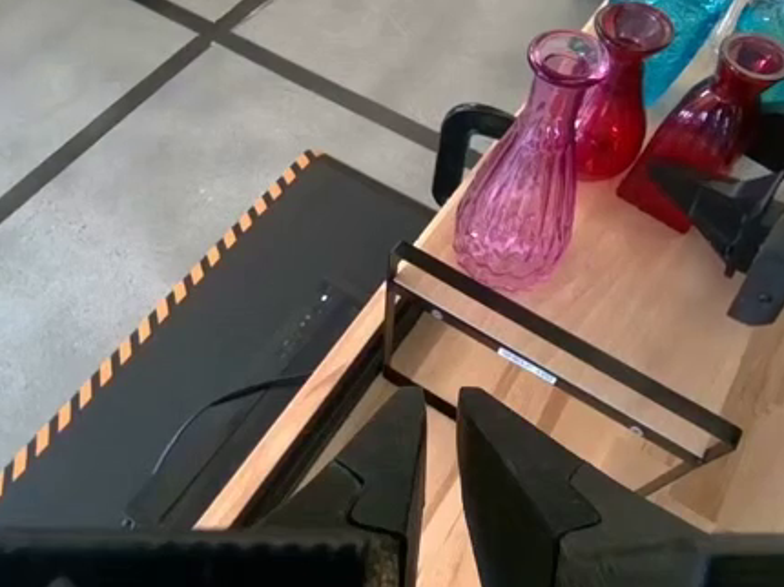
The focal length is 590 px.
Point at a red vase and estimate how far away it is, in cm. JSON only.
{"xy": [701, 141], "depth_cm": 33.6}
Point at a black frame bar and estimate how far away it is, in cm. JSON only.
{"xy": [586, 352], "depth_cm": 30.3}
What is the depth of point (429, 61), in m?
1.940
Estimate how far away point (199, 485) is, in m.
0.807
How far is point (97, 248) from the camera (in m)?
1.559
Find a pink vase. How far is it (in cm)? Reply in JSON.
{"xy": [513, 216], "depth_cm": 31.0}
